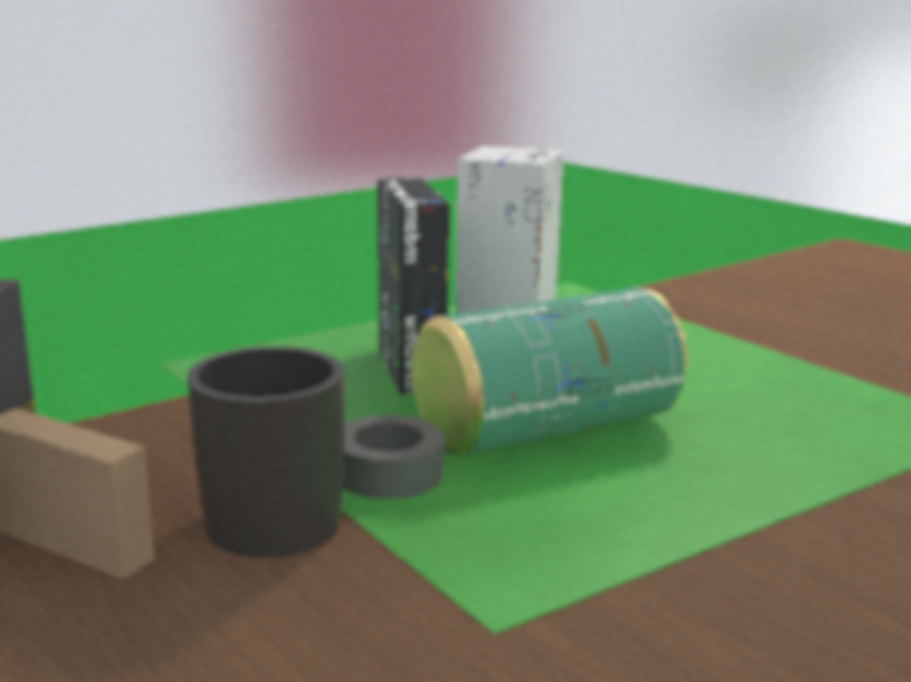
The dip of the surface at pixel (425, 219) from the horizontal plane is 89°.
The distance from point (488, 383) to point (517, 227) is 129mm.
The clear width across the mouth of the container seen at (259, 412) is 54mm.
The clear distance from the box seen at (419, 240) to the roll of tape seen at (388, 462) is 72mm.
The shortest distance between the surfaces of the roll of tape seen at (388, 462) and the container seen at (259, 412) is 12mm.
